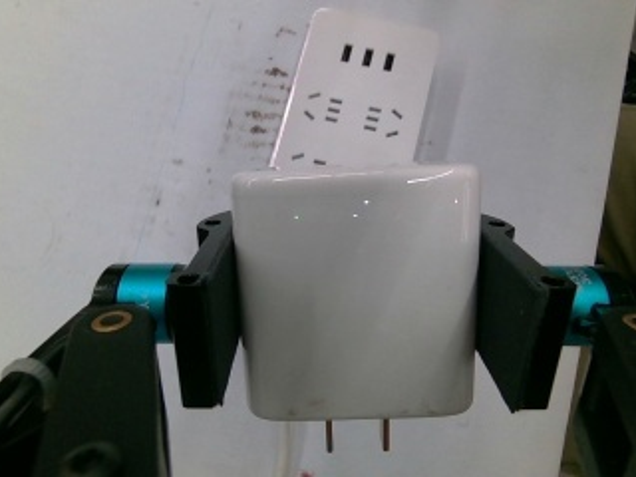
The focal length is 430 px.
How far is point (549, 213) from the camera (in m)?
0.286
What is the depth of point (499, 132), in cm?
29.7
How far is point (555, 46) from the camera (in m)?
0.305
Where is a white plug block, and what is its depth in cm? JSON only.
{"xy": [362, 78], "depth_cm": 27.7}
